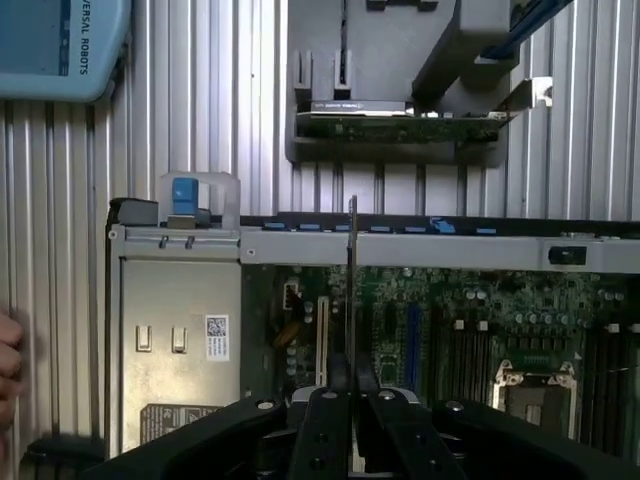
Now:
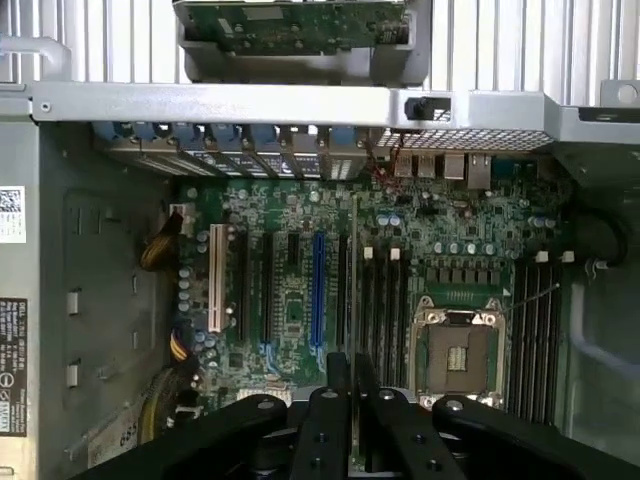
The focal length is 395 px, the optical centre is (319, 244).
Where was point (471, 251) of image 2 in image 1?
[548, 321]
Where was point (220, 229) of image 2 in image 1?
[326, 303]
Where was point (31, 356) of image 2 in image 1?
hidden
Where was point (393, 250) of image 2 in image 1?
[481, 322]
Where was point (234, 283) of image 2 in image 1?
[335, 349]
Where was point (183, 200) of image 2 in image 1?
[288, 274]
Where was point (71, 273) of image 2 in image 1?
[247, 375]
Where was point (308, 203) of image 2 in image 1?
[402, 277]
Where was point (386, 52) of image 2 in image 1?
[474, 145]
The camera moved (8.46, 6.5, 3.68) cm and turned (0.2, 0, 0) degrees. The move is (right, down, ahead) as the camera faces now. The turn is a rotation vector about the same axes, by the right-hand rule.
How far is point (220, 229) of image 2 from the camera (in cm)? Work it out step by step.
Same point in image 1: (326, 303)
Lens distortion: small
Without the rotation = (326, 303) rotated by (-0.2, 0, 0) degrees = (326, 304)
Parallax in x = 326 - 220 = 106 px
Pixels from centre = 326 - 319 = 7 px
Depth = (focal length × move right - pixels from centre × move ahead) / parallax = (395 × 8.46 - 7 × 3.68) / 106 = (3341.7 - 25.76) / 106 = 3315.94 / 106 = 31.3 cm
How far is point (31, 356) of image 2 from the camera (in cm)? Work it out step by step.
Same point in image 1: hidden, so can't triangulate
Depth by eye ≈ 17.9 cm
